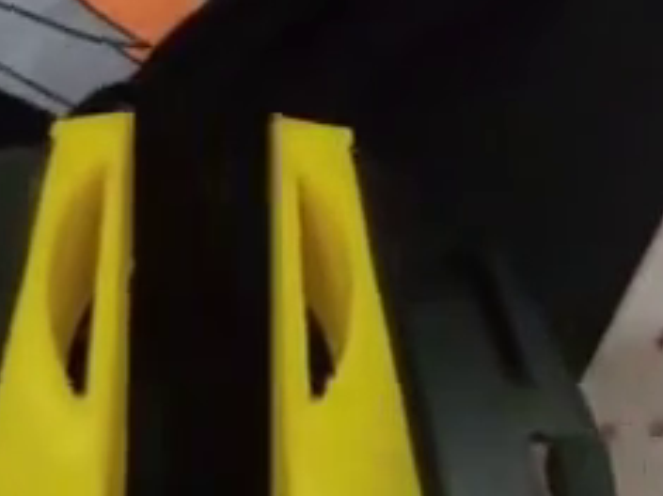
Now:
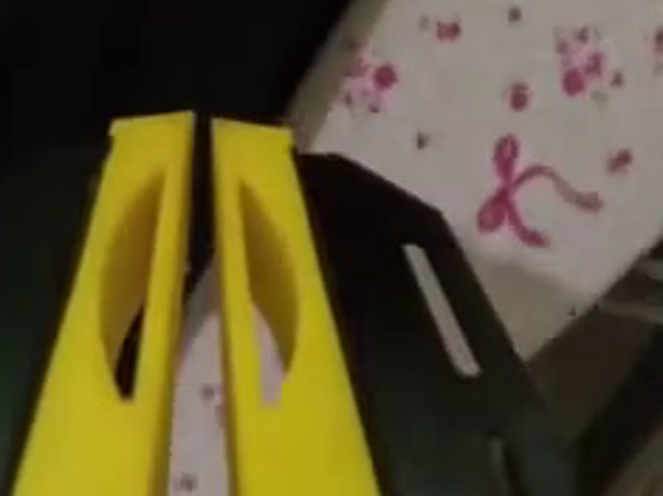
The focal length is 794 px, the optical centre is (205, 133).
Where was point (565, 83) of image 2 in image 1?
out of view
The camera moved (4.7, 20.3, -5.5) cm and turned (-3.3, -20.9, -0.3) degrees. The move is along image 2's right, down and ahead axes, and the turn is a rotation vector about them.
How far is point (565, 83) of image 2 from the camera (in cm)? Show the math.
Match in image 1: out of view, so can't triangulate
Depth by eye ≈ 20.9 cm
